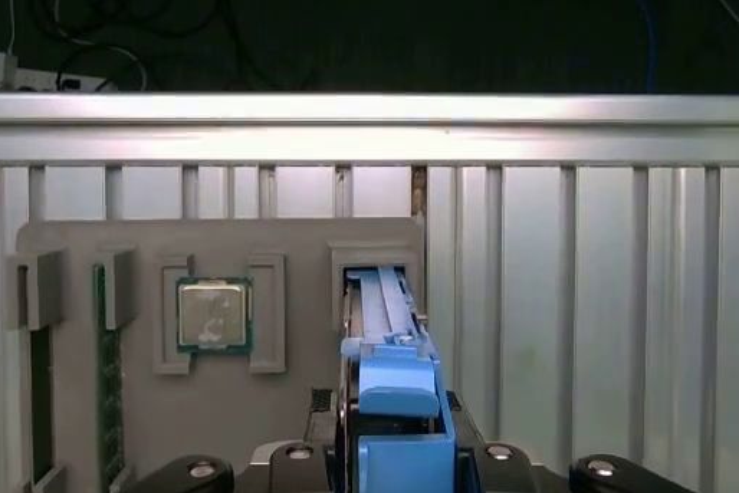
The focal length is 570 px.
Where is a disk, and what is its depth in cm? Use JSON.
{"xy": [396, 390], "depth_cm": 12.9}
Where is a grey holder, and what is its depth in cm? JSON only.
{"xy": [289, 247], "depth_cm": 28.6}
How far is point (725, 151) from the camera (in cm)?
30.3
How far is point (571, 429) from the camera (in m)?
0.303
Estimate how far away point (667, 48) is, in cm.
113.1
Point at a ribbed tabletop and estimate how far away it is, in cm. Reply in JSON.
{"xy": [618, 298], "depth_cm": 30.2}
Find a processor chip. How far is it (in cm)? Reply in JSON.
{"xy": [213, 316], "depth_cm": 27.4}
